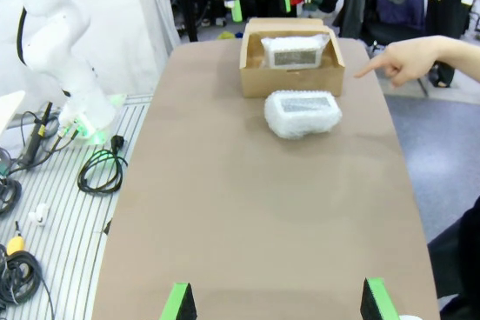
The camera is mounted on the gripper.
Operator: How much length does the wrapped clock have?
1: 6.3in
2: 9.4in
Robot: 1
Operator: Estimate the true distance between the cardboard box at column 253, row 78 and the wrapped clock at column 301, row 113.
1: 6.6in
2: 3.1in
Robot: 1
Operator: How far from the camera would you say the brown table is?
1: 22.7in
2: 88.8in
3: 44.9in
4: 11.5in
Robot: 1
